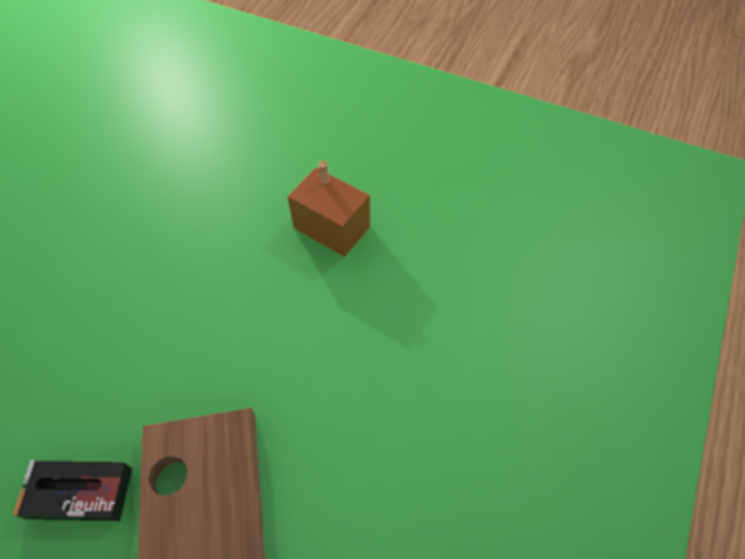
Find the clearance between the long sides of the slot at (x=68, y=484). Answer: 9 millimeters
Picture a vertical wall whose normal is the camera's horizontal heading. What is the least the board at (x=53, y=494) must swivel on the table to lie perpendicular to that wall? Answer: 88°
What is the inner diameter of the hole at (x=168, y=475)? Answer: 28 millimeters
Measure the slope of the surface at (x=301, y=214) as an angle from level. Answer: 90°
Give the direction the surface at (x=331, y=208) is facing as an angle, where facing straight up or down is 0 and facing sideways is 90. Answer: 1°
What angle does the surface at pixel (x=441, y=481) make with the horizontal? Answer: 0°
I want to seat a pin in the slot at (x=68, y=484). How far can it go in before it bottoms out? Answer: 12 millimeters
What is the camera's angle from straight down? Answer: 32°
